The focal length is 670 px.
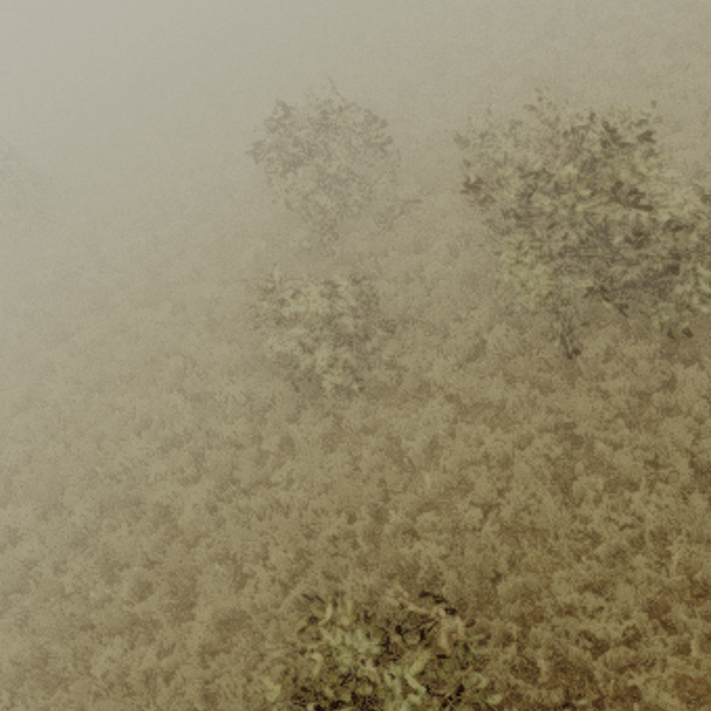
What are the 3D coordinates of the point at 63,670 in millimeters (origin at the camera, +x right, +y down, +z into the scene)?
(-4273, 4555, 9698)

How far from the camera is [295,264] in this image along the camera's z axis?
1425 centimetres

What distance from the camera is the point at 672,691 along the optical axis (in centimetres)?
731

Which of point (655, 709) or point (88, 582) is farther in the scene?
point (88, 582)

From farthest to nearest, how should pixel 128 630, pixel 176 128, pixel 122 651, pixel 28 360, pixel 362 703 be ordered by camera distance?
pixel 176 128, pixel 28 360, pixel 128 630, pixel 122 651, pixel 362 703

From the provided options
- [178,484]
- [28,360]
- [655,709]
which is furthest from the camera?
[28,360]

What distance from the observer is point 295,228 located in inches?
616

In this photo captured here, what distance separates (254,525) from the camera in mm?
10011

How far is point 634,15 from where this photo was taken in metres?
17.1

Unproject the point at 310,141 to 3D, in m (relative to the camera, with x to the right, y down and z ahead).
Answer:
(-0.96, -4.42, 13.46)

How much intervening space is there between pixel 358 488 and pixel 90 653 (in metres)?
4.67

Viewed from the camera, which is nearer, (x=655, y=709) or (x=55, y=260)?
(x=655, y=709)

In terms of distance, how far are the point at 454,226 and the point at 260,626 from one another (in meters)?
8.20

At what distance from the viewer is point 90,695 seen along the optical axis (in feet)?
29.9

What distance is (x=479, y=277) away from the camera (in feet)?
41.6

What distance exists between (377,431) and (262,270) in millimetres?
6410

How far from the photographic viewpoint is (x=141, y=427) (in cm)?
1300

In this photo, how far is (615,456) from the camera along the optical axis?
8845 mm

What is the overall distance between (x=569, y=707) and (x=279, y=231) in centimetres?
1201

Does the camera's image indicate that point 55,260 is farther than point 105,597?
Yes

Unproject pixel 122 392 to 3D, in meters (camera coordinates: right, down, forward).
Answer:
(-4.94, 0.75, 13.80)

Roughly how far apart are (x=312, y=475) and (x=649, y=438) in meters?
4.76
